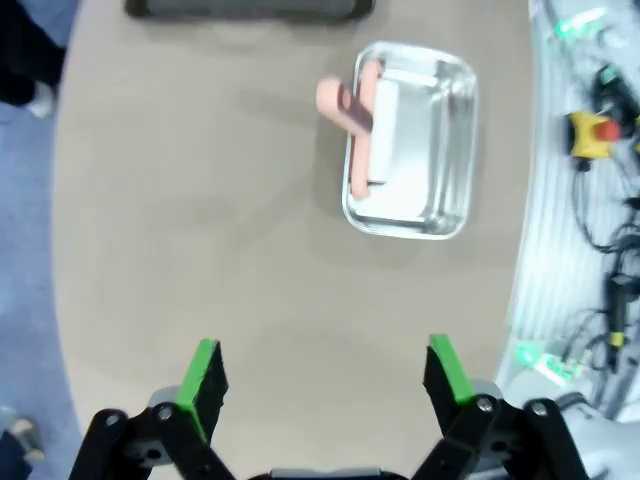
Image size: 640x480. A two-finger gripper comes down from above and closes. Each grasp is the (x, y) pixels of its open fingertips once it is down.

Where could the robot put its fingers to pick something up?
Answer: [[436, 137], [480, 138]]

